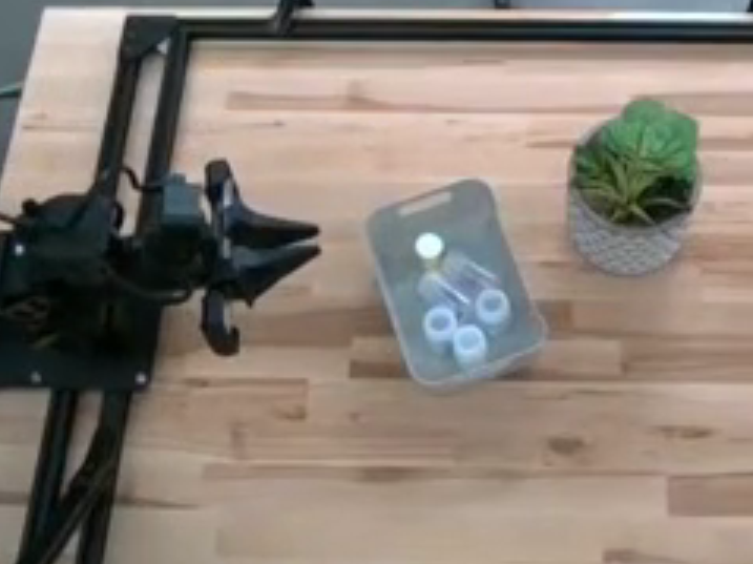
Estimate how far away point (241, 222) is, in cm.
89.4
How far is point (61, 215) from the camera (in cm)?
79.4
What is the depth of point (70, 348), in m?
0.95
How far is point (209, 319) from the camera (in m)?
0.81
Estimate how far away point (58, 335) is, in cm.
91.2
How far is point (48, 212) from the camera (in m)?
0.80
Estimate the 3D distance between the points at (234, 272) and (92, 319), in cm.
17.3
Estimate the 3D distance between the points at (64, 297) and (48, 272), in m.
0.09
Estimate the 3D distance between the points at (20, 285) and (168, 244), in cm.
13.6
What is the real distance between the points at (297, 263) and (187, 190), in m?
0.11
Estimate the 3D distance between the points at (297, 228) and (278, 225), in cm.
1.7
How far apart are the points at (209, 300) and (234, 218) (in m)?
0.10
